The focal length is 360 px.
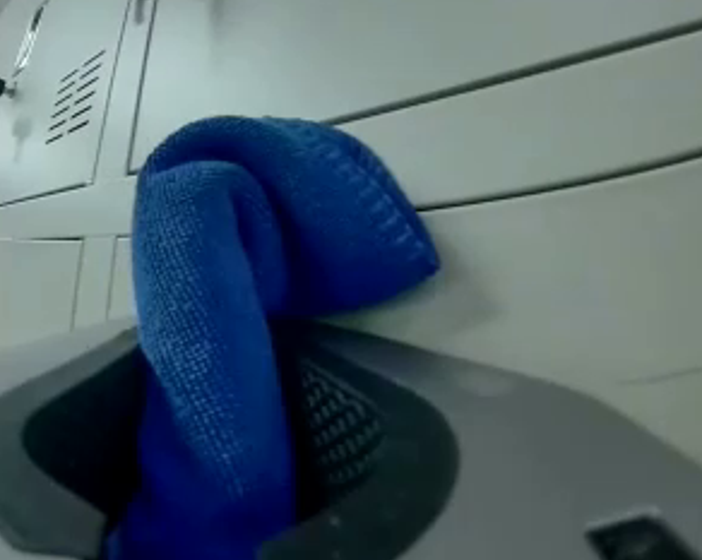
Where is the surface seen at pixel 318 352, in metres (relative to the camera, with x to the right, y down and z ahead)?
(-0.008, 0.018, 0.098)

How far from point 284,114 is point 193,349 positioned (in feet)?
0.277

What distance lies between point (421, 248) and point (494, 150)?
3.4 cm

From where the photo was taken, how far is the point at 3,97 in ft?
0.811

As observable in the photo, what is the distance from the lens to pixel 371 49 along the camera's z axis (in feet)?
0.349

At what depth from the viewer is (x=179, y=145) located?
0.086m

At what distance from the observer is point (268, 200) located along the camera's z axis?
100 millimetres

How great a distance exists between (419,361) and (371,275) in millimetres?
32

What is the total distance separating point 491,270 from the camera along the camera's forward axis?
97 mm

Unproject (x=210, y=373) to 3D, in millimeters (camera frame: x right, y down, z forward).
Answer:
(-29, 22, 79)

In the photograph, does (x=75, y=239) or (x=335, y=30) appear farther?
(x=75, y=239)

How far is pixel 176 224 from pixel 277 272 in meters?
0.034

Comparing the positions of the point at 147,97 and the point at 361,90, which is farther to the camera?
the point at 147,97

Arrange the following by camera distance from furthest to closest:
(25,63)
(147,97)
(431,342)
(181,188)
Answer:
(25,63), (147,97), (431,342), (181,188)

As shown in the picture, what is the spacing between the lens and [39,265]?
6.71 inches

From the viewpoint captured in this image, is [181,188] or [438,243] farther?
[438,243]

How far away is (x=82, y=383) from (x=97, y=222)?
123 mm

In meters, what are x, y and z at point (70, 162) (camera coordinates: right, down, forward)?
(-0.166, -0.062, 0.168)

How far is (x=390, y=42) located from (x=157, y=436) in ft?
0.431

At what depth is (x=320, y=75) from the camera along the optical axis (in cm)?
11.3

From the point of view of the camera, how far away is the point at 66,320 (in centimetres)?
15.6

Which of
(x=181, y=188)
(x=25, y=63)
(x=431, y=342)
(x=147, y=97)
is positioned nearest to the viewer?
(x=181, y=188)

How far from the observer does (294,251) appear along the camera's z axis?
0.353 feet
